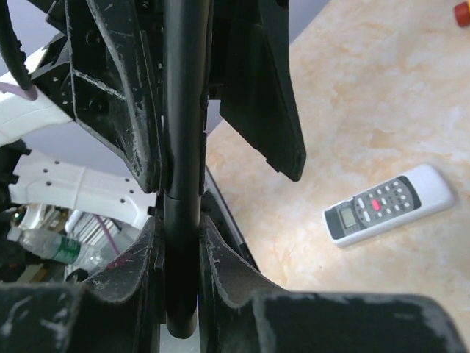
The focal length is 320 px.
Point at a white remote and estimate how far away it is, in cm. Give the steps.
Location: (414, 195)
Edges: (379, 184), (395, 227)
Size in the image = √((395 − 379)² + (227 − 184)²) = 46 px
Real size ≈ 5.2 cm
Distance = focal length × real size / size in the image = 320 × 5.2 / 46 = 36.2 cm
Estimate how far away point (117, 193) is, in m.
0.45
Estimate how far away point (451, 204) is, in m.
0.33
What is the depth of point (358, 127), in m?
0.45
